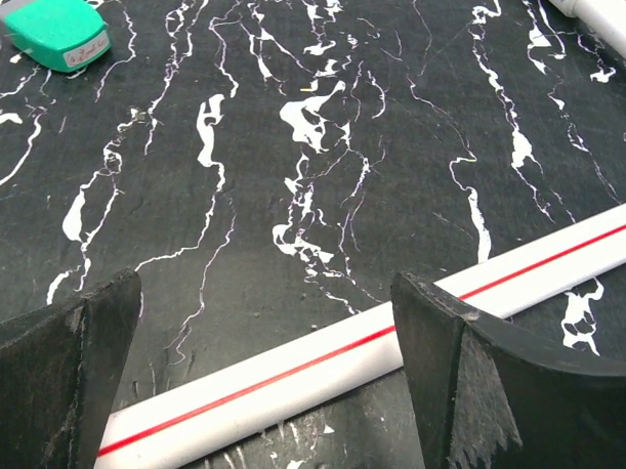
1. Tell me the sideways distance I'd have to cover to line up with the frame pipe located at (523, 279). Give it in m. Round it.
Right: 0.11m.
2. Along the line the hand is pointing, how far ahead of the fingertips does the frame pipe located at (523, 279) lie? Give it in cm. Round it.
2cm.
